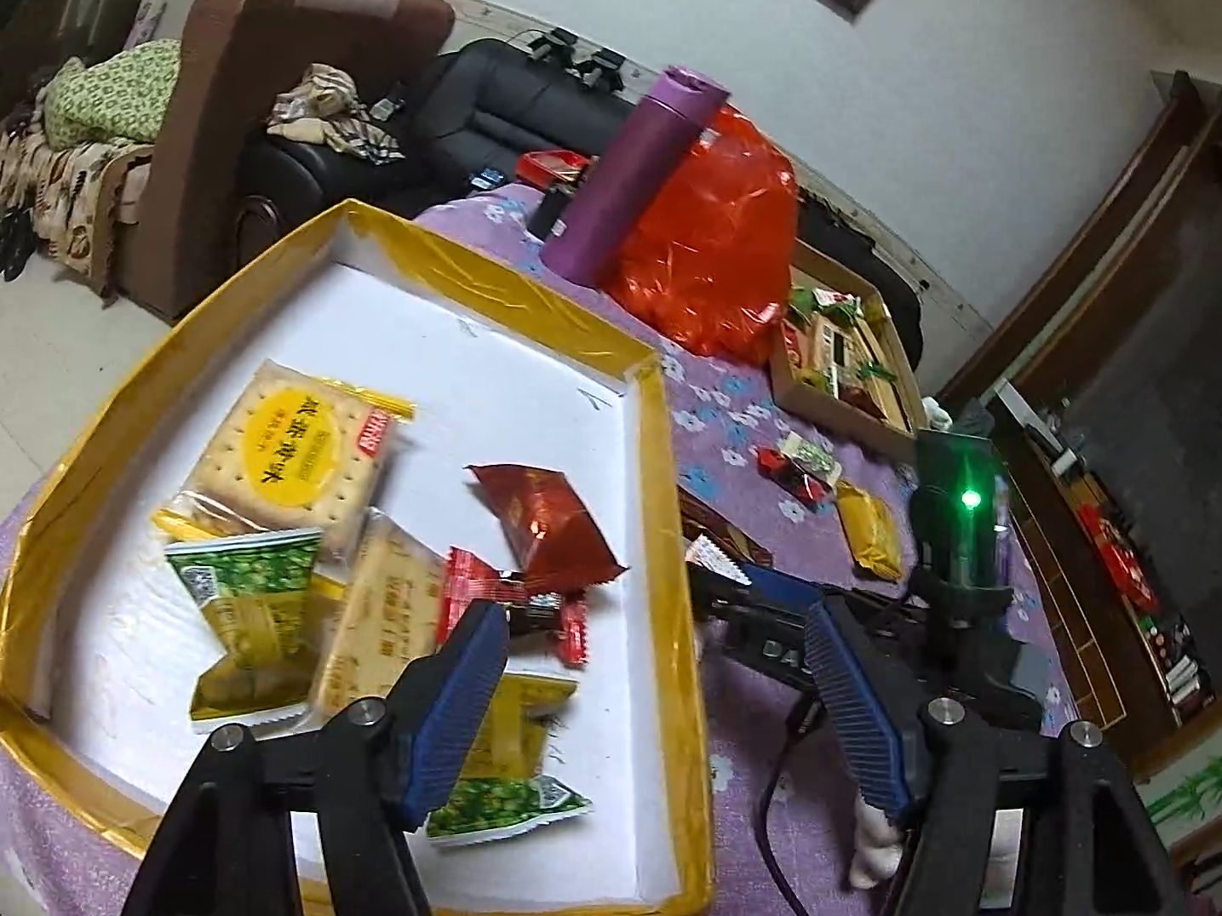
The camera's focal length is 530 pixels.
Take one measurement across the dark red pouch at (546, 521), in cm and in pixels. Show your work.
Actual span ≈ 3.6 cm
Opposite edges: (507, 540), (584, 504)
Span in pixels = √((584 - 507)² + (540 - 504)²) = 85 px
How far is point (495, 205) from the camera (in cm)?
46.0
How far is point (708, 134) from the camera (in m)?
0.41
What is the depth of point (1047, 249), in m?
1.55
